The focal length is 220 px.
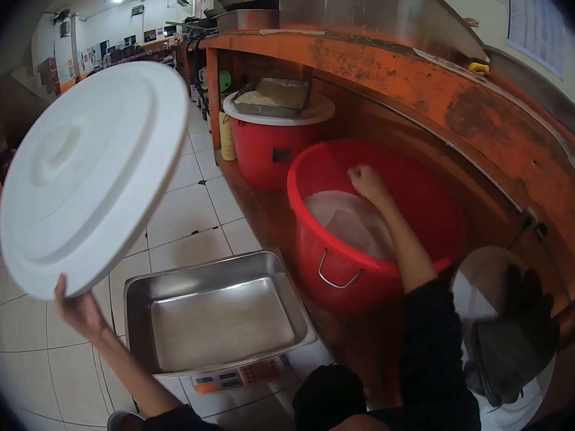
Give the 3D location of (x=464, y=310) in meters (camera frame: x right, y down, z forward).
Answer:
(0.309, 0.167, 0.266)

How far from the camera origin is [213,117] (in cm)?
112.2

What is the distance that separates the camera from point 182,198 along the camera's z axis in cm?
119.6

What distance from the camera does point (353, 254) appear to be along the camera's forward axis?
1.245 feet

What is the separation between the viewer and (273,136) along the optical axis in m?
0.872

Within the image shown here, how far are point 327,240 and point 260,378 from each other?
53.9cm

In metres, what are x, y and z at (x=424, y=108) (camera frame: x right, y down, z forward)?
(0.141, -0.111, 0.176)

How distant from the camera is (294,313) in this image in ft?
2.240

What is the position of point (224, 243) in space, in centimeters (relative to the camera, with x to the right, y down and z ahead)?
(-30.0, 13.1, 101.5)

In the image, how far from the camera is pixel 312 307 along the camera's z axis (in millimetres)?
706

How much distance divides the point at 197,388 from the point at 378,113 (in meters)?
1.595

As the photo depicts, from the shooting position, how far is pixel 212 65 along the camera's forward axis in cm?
95.6

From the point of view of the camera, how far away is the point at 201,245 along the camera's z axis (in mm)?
978

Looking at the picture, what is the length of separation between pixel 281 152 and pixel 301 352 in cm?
79.7

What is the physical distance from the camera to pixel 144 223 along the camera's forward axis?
0.223 m
